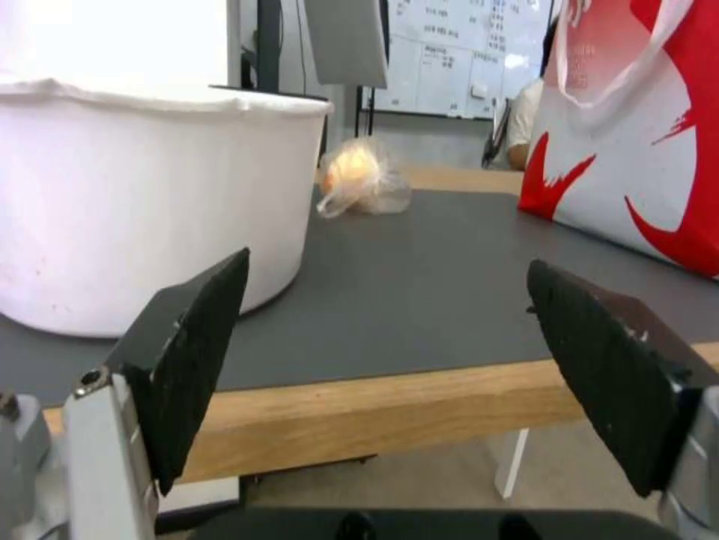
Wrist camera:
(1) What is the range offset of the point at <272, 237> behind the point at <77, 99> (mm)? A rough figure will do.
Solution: 73
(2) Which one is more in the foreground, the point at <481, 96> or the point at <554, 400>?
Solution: point at <554, 400>
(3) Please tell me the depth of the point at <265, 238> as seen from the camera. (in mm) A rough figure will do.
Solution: 200
